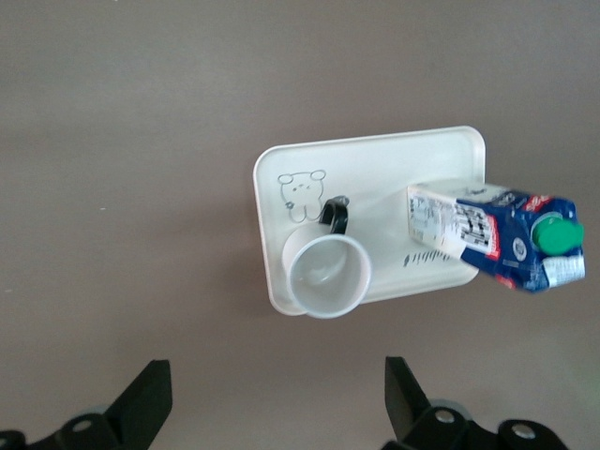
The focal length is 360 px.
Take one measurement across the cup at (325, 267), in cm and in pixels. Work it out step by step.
Physical span ≈ 11.4 cm
Endpoints: (305, 225), (346, 312)
Apparent span = √((346 − 305)² + (312 − 225)²) = 96 px
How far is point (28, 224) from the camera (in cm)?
40.5
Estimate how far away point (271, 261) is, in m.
0.465
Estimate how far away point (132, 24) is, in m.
0.380
